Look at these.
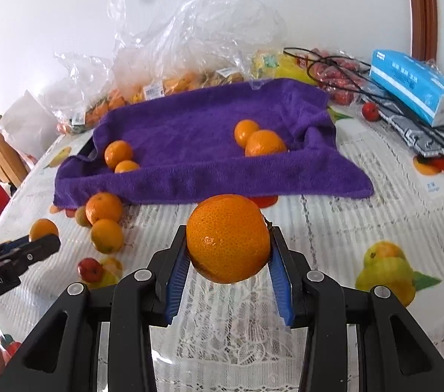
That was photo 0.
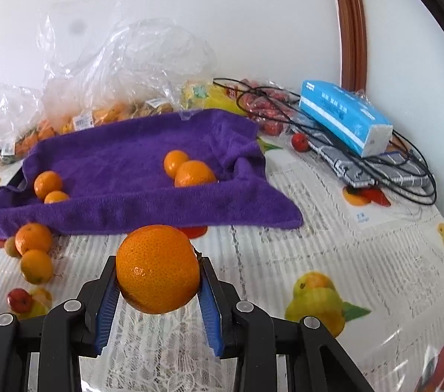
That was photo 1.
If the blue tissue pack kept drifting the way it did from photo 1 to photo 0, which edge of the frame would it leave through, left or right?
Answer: right
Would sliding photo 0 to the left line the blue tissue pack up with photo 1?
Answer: yes
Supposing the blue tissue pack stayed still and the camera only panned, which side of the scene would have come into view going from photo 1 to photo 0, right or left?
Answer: left
